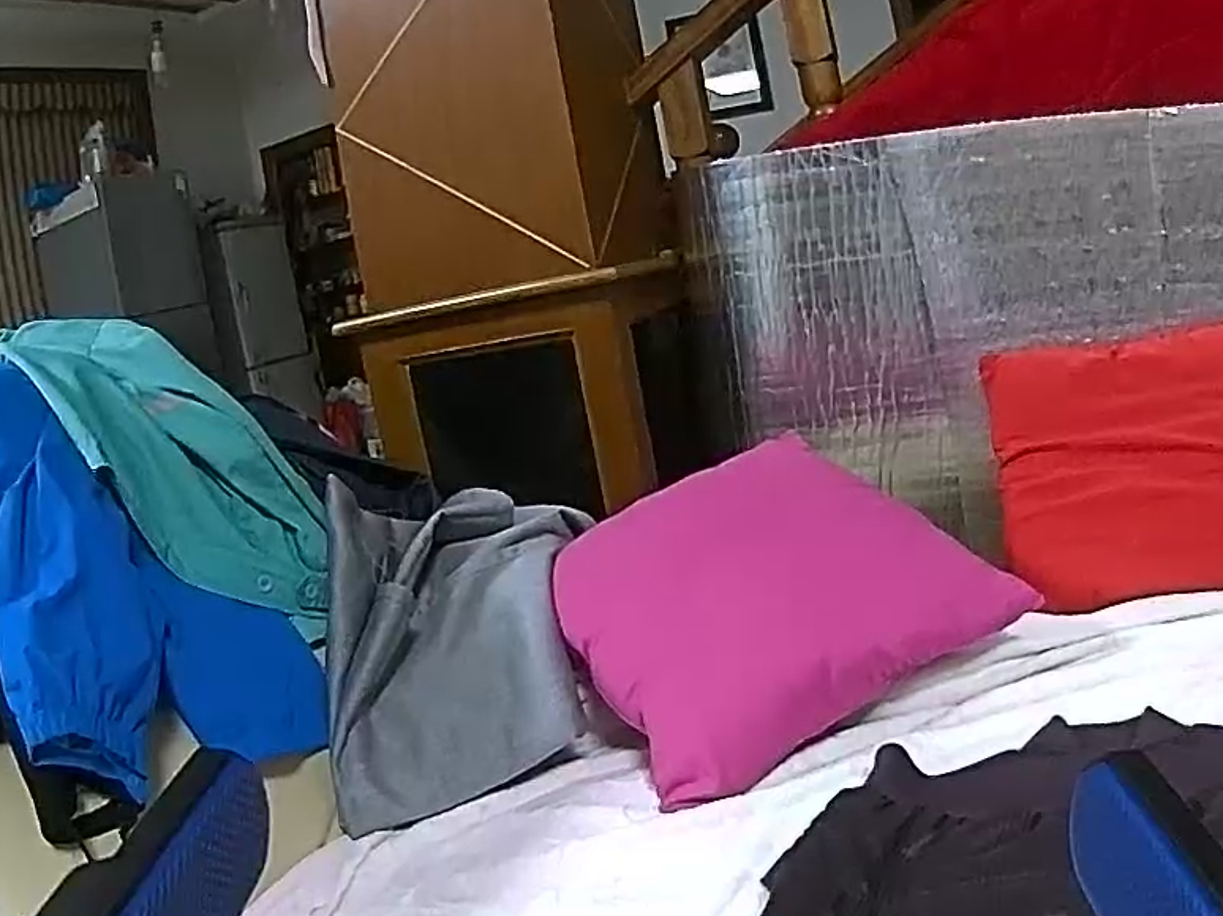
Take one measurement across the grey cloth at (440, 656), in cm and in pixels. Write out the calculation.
Real size ≈ 24.6 cm
Endpoints: (327, 656), (568, 656)
Size in pixels = 568 − 327 = 241 px
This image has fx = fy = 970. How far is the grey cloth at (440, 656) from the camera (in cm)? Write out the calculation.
Depth = focal length × real size ÷ size in pixels = 970 × 24.6 ÷ 241 = 99.0 cm
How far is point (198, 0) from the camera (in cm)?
437.7
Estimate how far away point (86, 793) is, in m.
0.64
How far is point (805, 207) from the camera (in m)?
1.33
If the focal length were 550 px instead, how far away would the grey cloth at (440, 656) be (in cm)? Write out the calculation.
Depth = focal length × real size ÷ size in pixels = 550 × 24.6 ÷ 241 = 56.1 cm
